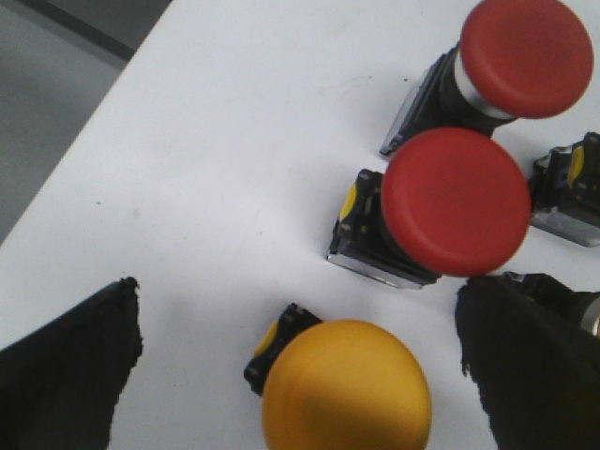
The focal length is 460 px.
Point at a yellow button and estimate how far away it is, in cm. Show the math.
Pixel: (347, 386)
Endpoints: (265, 385), (426, 385)
Apparent size = 426 - 265 = 161 px
True size: about 3.6 cm
Distance from the camera = focal length * true size / apparent size = 460 * 3.6 / 161 = 10.3 cm
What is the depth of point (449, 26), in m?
0.211
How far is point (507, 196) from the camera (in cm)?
11.7
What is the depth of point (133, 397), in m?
0.165
